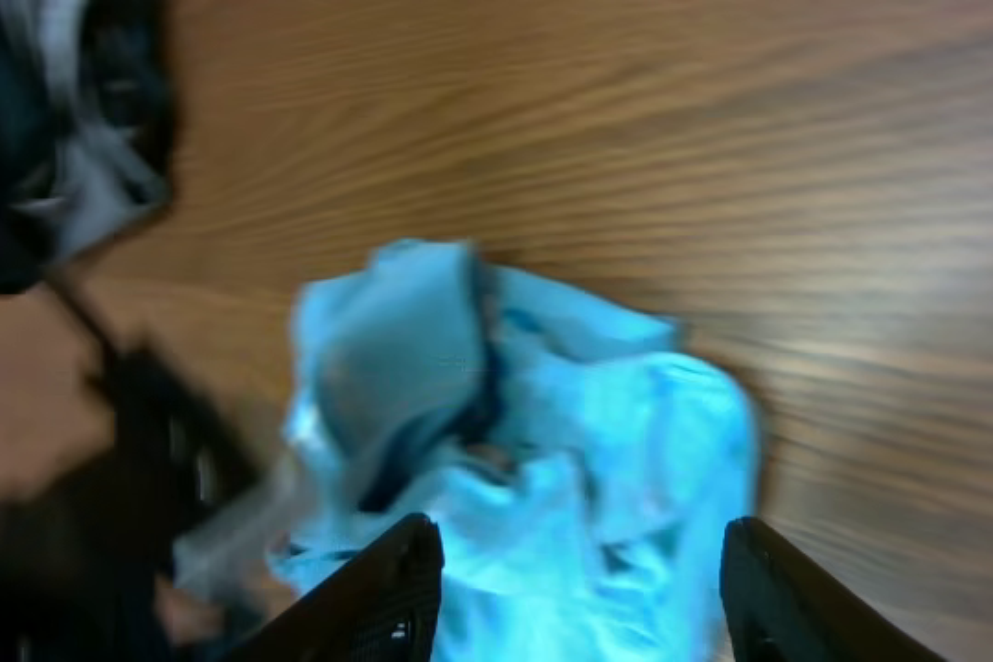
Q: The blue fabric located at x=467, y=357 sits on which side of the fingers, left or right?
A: left
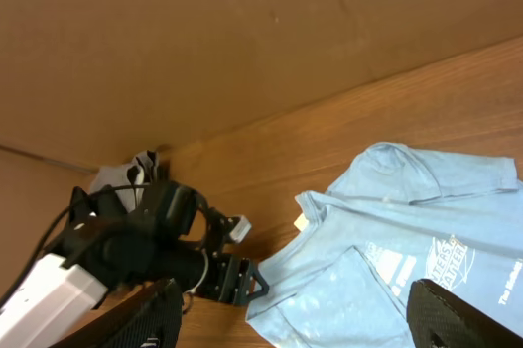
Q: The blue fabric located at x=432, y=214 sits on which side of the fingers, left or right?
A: right
